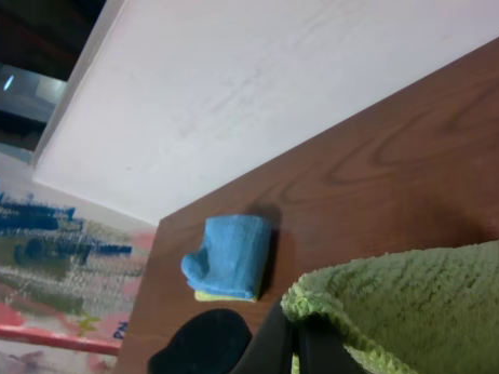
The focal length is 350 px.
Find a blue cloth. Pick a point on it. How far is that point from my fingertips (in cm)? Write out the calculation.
Where the fingertips would meet: pixel (293, 321), depth ≈ 9.5 cm
Blue cloth: pixel (224, 268), depth ≈ 57.4 cm
Forward = object depth - fingertip depth = 57.4 - 9.5 = 47.9 cm
Right of the fingertips ≈ -11.4 cm
Down from the fingertips ≈ 8.9 cm
Distance = √(forward² + right² + down²) = √(47.9² + (-11.4)² + 8.9²) = 50.0 cm
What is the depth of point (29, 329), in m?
1.02
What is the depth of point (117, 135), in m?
0.83
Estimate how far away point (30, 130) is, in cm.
97.1
